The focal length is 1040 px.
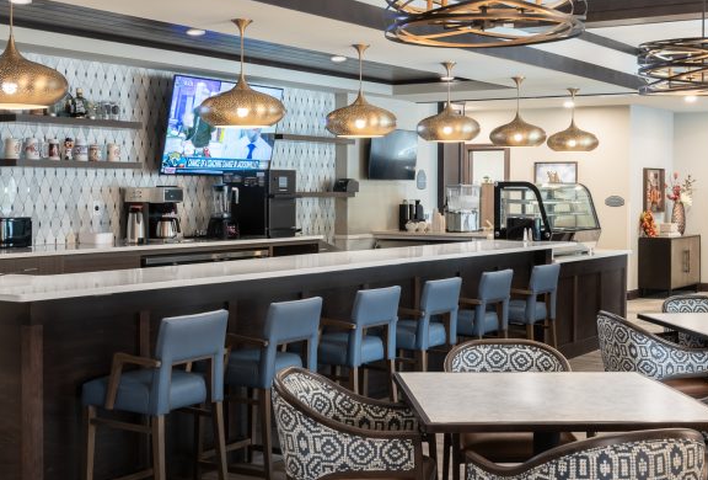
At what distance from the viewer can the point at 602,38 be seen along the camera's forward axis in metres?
8.98

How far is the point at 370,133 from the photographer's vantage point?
7.22 meters

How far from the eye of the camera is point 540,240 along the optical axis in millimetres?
9690

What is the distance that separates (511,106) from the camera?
45.4 feet

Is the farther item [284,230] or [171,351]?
[284,230]

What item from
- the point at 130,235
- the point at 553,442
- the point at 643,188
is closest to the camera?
the point at 553,442

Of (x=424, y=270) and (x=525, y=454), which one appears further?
(x=424, y=270)

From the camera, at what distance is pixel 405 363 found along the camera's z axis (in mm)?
7291

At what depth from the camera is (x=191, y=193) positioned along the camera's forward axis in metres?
9.91

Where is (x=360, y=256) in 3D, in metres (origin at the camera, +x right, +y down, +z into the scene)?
(0.05, 0.11, 6.98)

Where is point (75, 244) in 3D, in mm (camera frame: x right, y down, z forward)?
(-2247, 33, 8545)

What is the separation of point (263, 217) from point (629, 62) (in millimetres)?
3982

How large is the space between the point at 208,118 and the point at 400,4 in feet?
8.70

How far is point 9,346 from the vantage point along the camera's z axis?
467 centimetres

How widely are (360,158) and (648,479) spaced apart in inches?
361

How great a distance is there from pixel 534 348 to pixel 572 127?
5.54m

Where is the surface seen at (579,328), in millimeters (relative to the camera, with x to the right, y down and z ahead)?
(1991, 776, 9105)

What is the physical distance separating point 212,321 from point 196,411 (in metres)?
0.55

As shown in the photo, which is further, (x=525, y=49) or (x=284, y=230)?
(x=284, y=230)

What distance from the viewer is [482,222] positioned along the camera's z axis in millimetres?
12986

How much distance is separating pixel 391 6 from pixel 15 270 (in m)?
4.76

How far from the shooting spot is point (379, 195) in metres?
12.2

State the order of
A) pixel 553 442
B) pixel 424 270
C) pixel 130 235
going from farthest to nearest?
pixel 130 235, pixel 424 270, pixel 553 442
